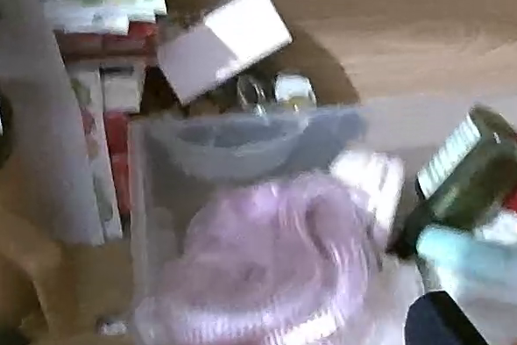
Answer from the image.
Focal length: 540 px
Of two statements, 'the dark green jar is left of the centre' and 'the dark green jar is right of the centre', which is true, the first or the second?
the second
Which border of the frame, left or right, lies nearest the dark green jar?
right
